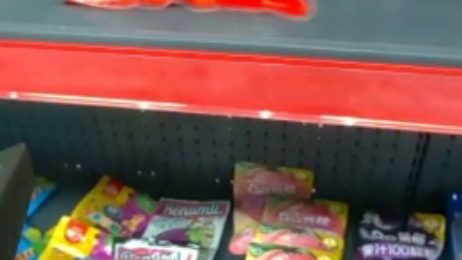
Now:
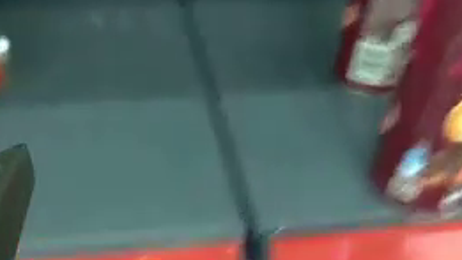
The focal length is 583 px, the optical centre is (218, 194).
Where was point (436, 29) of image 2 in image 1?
out of view
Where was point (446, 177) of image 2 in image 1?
out of view
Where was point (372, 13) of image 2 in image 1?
out of view
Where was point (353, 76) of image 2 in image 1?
out of view
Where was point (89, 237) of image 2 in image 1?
[396, 49]
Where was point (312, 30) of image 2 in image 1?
out of view
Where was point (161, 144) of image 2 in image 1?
out of view
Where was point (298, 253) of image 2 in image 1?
out of view
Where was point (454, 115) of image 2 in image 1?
out of view
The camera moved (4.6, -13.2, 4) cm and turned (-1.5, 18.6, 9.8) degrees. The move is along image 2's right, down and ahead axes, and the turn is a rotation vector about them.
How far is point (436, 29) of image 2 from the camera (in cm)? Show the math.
Same point in image 1: out of view, so can't triangulate
Estimated depth ≈ 30.4 cm
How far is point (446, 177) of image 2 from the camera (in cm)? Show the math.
Same point in image 1: out of view, so can't triangulate
Estimated depth ≈ 34.3 cm
